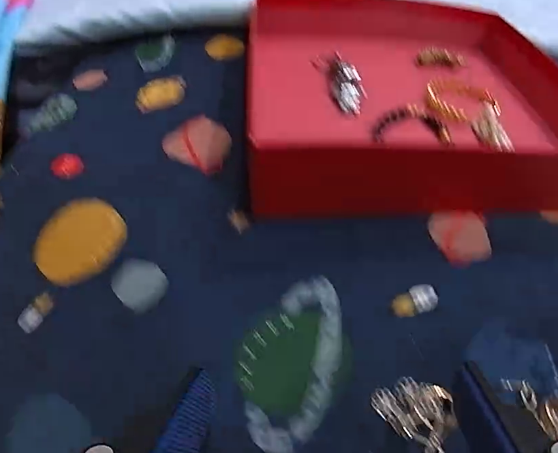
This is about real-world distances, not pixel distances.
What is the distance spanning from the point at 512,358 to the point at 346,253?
0.093 metres

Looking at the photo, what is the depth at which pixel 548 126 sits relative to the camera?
28.4 cm

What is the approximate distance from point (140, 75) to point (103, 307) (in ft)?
0.729

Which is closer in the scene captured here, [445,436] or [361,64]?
[445,436]

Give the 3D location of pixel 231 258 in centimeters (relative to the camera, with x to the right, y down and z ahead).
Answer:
(-2.2, 1.5, 19.6)

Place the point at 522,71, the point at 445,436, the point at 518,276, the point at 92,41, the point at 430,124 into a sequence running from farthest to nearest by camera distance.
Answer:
1. the point at 92,41
2. the point at 522,71
3. the point at 430,124
4. the point at 518,276
5. the point at 445,436

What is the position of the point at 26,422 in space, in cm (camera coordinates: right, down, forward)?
(-11.0, 7.8, 13.9)

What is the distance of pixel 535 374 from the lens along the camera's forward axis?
0.506 feet

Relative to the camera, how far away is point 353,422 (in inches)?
5.71

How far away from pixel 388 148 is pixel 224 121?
0.132m

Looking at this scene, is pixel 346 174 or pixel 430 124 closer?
pixel 346 174

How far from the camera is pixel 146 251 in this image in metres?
0.199

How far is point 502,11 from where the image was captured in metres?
0.405

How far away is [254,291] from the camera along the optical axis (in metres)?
0.184

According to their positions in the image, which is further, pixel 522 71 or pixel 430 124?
pixel 522 71

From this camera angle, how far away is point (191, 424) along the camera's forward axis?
0.312 ft

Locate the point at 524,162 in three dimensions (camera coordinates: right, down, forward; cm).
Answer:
(12.2, -3.5, 18.3)

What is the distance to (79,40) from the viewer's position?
345 millimetres

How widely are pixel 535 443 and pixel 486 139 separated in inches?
9.24

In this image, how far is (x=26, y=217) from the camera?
21.7 centimetres

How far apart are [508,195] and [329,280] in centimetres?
11.1

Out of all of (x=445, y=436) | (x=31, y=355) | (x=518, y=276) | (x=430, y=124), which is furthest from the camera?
(x=430, y=124)

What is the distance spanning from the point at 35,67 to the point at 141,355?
36.6 centimetres
